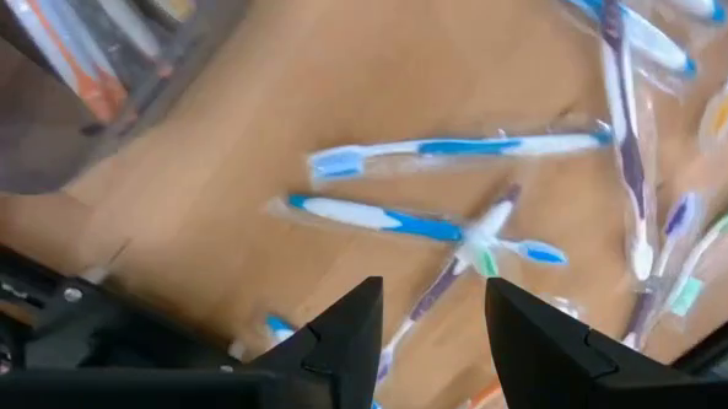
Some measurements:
If someone looked at this image through the back of the sheet, on which side of the green toothbrush @ (689, 286) would they see the blue toothbrush @ (336, 163), right or left?
right

Which of the blue toothbrush @ (336, 163) or the green toothbrush @ (689, 286) survives longer if the picture is cropped downward from its top?
the green toothbrush

If I tell a helper to swap the green toothbrush @ (689, 286) with the blue toothbrush @ (336, 163), in which direction would they carry the blue toothbrush @ (336, 163) across the image, left or right?
right

